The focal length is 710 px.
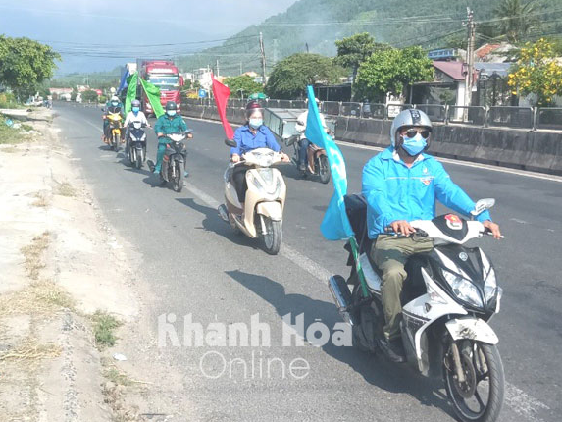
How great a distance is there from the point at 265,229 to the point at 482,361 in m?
4.64

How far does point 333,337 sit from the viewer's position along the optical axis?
5.51 m

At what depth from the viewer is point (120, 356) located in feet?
16.7

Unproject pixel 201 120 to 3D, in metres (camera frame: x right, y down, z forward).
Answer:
(-5.45, -6.23, 49.07)

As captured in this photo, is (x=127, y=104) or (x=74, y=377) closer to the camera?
(x=74, y=377)

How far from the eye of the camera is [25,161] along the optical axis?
17909 mm

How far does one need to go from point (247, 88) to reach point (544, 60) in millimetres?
47136

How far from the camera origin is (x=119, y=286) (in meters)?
6.96

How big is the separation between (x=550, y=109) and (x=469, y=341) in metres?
15.0

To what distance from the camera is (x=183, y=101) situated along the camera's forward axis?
191 feet

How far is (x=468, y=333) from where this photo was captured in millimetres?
3736

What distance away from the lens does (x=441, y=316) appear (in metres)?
3.90

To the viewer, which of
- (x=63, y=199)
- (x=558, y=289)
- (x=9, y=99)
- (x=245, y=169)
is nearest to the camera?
(x=558, y=289)

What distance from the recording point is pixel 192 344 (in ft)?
17.6

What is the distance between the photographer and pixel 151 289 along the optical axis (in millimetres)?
6891

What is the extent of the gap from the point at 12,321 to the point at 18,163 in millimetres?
13031

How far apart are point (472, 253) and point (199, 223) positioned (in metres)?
6.74

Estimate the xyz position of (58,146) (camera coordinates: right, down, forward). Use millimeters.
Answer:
(-7778, -2244, 25049)

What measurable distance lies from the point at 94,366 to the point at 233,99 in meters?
41.5

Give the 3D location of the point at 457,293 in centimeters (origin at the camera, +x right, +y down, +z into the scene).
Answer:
(94, 44, 379)

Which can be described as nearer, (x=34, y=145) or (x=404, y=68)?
(x=34, y=145)

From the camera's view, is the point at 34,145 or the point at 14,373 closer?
the point at 14,373

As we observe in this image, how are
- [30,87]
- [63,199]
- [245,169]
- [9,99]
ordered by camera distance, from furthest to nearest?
[9,99]
[30,87]
[63,199]
[245,169]
